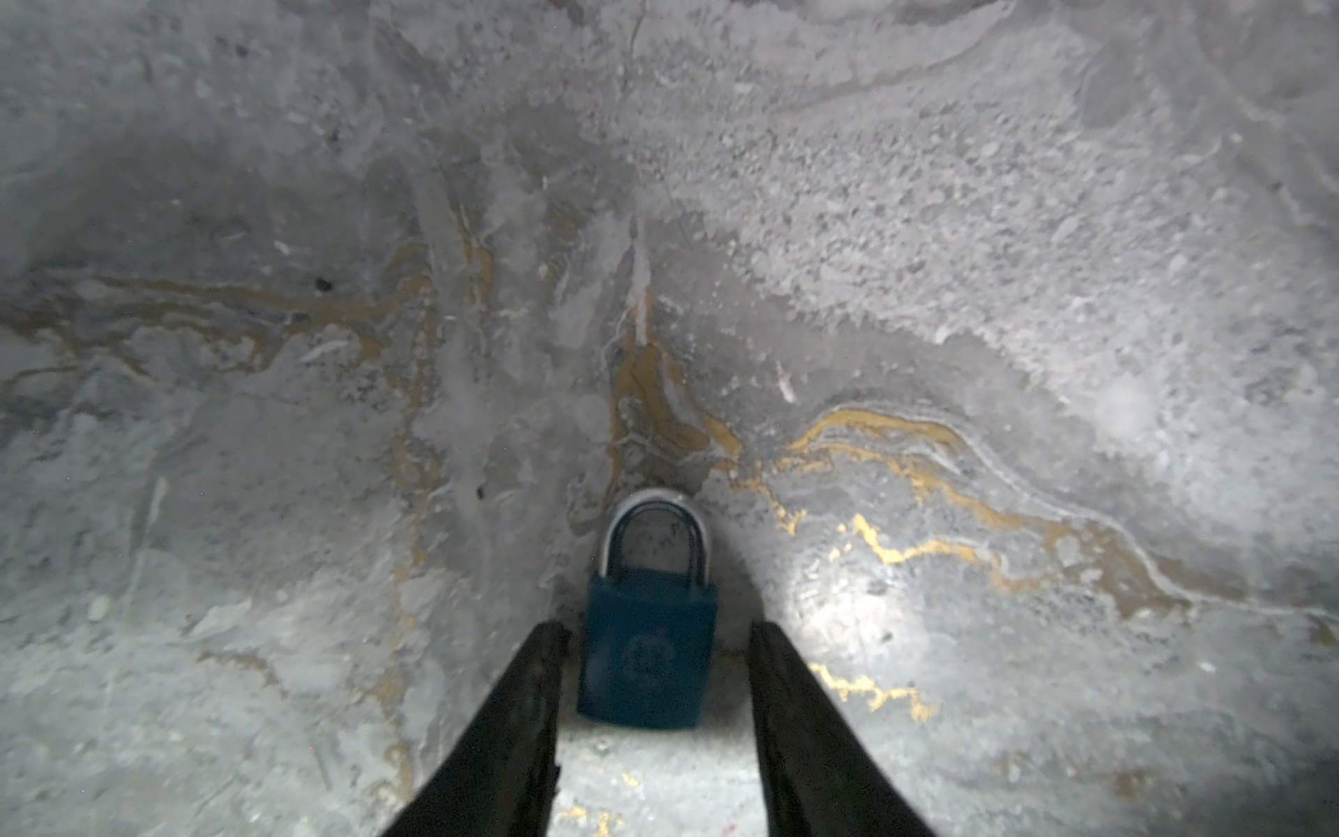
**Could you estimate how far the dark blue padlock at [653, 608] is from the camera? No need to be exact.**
~9 cm

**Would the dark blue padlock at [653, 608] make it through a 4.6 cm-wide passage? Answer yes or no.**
yes

